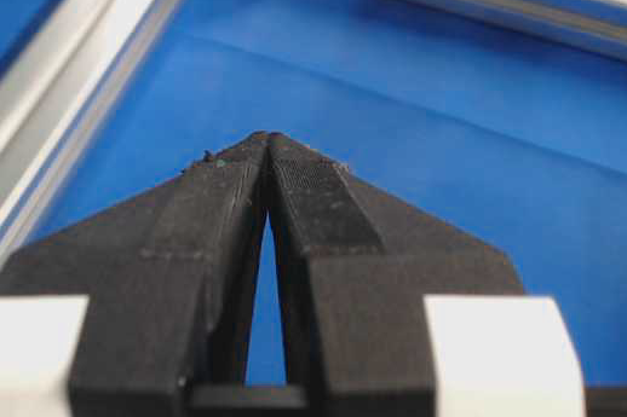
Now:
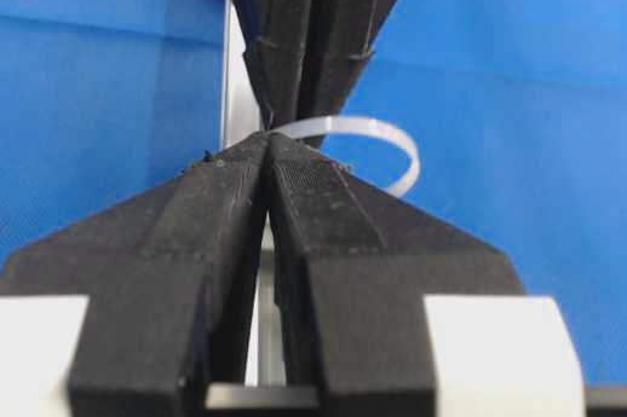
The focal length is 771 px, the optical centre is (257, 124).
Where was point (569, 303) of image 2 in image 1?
out of view
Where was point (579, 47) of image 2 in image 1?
out of view
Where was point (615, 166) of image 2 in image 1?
out of view
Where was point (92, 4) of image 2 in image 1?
[618, 150]
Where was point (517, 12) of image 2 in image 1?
out of view
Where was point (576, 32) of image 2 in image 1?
out of view
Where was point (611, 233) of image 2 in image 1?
out of view
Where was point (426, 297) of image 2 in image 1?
on the gripper
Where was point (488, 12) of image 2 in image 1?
out of view
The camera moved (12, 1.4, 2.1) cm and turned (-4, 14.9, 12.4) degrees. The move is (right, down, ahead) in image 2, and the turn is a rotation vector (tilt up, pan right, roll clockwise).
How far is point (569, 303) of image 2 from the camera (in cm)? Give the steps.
Match in image 1: out of view, so can't triangulate
Depth ~ 25.5 cm
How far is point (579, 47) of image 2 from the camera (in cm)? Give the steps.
Match in image 1: out of view, so can't triangulate
Depth ~ 33.0 cm
